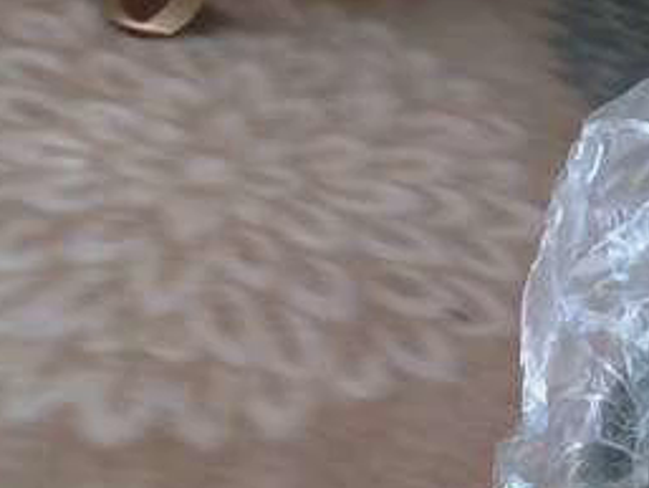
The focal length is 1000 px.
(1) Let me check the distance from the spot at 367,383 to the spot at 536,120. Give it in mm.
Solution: approximately 290 mm
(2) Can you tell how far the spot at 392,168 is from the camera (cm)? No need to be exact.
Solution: approximately 71 cm
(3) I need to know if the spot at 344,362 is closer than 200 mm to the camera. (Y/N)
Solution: N
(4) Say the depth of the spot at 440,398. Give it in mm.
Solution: approximately 569 mm
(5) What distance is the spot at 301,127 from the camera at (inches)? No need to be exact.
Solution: approximately 29 in
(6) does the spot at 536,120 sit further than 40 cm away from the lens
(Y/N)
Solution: Y
